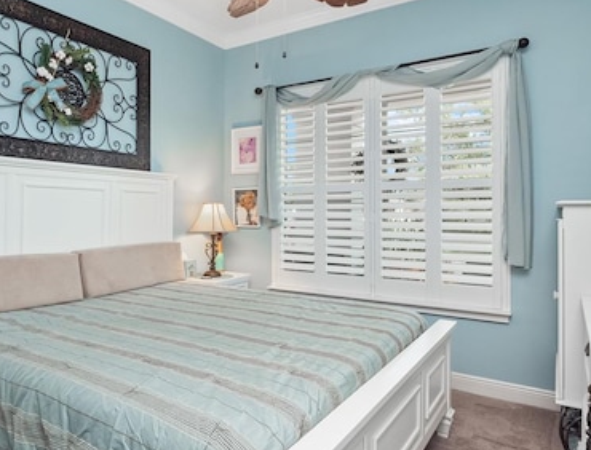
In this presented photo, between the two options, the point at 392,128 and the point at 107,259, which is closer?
the point at 107,259

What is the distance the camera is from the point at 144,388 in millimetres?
1326

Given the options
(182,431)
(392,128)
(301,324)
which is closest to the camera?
(182,431)

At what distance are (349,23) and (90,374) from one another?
335cm

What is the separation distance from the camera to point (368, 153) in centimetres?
367

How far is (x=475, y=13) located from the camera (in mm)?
3302

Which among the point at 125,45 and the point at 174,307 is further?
the point at 125,45

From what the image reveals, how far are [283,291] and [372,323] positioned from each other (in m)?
1.94

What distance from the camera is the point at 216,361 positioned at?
1.58 m

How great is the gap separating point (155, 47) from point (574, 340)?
343cm

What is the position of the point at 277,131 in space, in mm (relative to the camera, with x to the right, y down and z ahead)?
(-183, -846, 4047)

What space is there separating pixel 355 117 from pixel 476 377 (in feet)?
7.00

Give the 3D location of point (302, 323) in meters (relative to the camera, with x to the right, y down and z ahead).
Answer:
(0.02, 0.46, 2.16)

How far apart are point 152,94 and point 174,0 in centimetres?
80

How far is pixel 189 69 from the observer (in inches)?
156

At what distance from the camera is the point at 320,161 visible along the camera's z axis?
3.88 meters

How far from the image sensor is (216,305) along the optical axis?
253 centimetres

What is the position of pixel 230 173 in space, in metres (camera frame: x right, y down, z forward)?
(-0.65, -0.51, 4.37)

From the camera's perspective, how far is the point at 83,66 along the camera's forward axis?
9.65 feet

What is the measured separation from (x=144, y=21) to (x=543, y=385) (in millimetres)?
3899

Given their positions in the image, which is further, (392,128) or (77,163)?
(392,128)

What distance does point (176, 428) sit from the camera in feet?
3.77

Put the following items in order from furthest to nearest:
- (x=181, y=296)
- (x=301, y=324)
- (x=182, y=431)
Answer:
1. (x=181, y=296)
2. (x=301, y=324)
3. (x=182, y=431)
